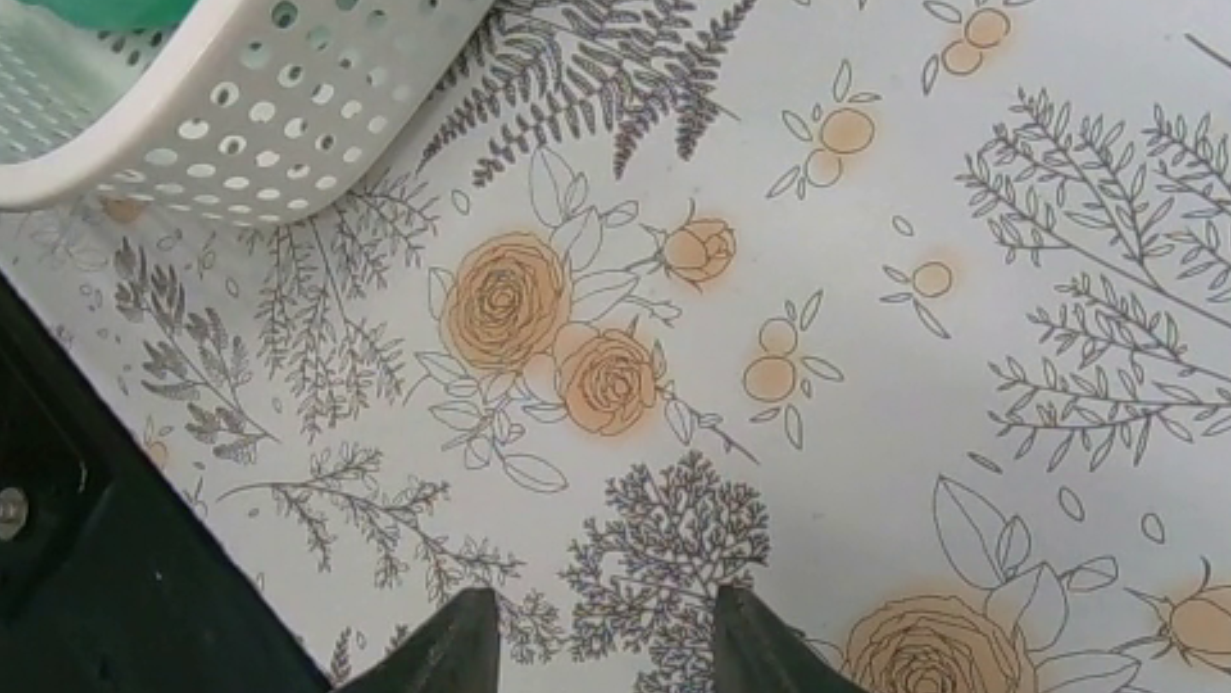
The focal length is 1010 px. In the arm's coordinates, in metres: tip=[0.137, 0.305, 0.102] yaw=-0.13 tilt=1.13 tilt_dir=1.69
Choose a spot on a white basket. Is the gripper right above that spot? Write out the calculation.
White basket: at (244, 114)
Where the gripper would land: (791, 638)
Error right in the picture ≈ -0.109 m
Error up in the picture ≈ 0.123 m
Picture right, in the arm's axes = (cos(yaw), sin(yaw)) = (cos(-0.13), sin(-0.13)) = (0.992, -0.130)
Picture up, in the arm's axes = (-sin(yaw), cos(yaw)) = (0.130, 0.992)
Move = error right × picture right + error up × picture up = -0.109 × (0.992, -0.130) + 0.123 × (0.130, 0.992) = (-0.092, 0.136) m
New position = tip + move = (0.137, 0.305) + (-0.092, 0.136) = (0.045, 0.441) m
Distance to move = √((-0.092)² + 0.136²) = 0.164 m
Lined up (within 0.02 m)? 0.164 ≥ 0.02, so no
